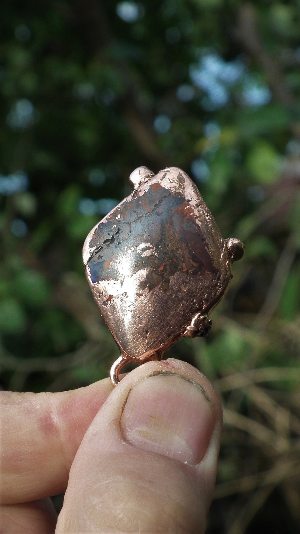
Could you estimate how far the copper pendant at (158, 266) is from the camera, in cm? About 10.5cm.
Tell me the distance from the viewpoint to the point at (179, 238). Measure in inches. About 4.2in.
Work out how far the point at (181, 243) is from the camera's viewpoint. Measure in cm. About 10.5cm.
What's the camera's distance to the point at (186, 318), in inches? About 4.2in.
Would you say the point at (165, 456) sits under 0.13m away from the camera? Yes.
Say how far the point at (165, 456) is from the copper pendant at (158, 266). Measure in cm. About 2.9cm.
